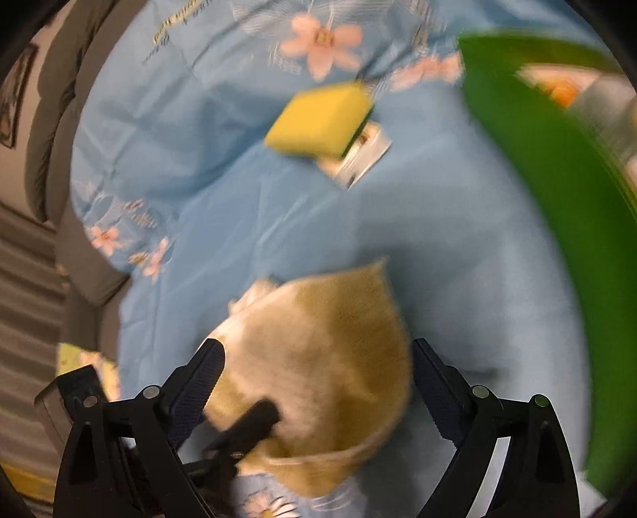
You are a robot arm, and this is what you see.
depth to the spot at pixel [480, 194]: 12 cm
extra camera distance the spot at pixel [177, 350] compared to the spot at pixel [284, 227]: 5 cm
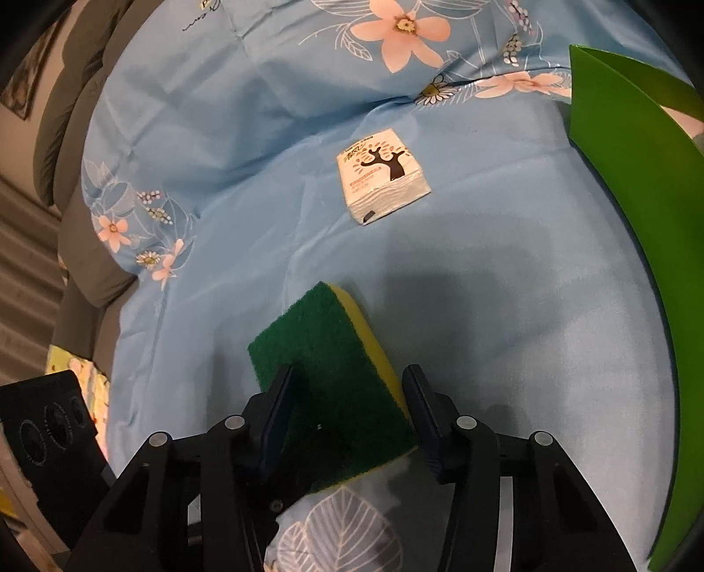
depth to the spot at pixel [473, 134]: 15 cm
